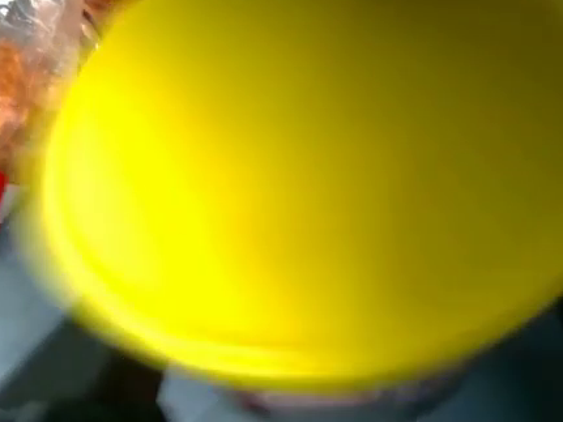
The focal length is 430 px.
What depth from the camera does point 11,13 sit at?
286mm

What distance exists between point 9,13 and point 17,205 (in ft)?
0.452

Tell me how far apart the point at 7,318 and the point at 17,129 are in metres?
0.128

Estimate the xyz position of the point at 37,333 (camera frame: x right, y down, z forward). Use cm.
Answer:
(-14.9, 7.6, 28.6)

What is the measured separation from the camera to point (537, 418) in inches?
7.64

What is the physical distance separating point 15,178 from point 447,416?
0.333m

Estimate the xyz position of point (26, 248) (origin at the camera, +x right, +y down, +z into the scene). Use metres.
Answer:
(-0.177, 0.027, 0.327)

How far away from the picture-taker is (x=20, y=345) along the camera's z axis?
28.5cm

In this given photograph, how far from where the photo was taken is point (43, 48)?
0.959 ft

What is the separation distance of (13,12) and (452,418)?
342 millimetres

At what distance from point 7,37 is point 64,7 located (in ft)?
0.141

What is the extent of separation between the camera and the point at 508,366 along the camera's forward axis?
0.683 ft

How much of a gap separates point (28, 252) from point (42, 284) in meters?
0.032

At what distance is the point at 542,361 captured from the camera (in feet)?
0.674

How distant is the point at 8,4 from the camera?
28.7 centimetres

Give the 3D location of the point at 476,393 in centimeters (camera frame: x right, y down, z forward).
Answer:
(9.8, 9.3, 20.6)

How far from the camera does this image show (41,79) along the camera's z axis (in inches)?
12.01

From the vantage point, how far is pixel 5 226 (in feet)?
1.128
